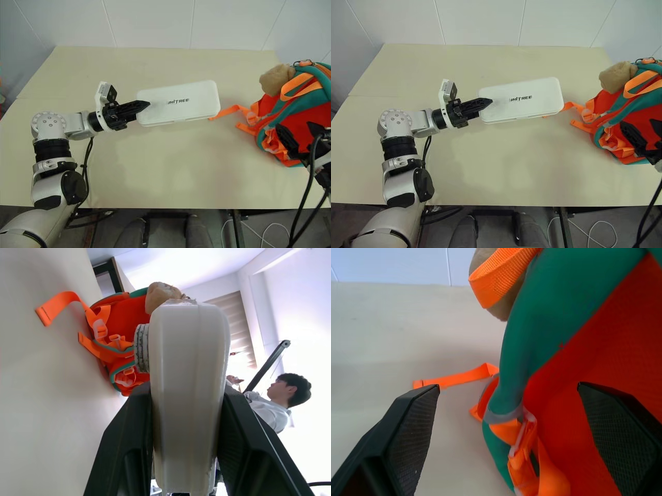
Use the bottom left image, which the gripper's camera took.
farther object (point 88,342 | point 213,381):
point 88,342
camera depth of point 159,470:
8.4 centimeters
depth of point 152,394:
7.2 centimeters
nearer of point 224,467 and point 51,274:
point 224,467
point 159,470 to point 152,394 dist:
3.5 centimeters
measured depth of point 159,320:
6.5 centimeters
Distance (point 88,342, point 224,467):
31.2 centimeters
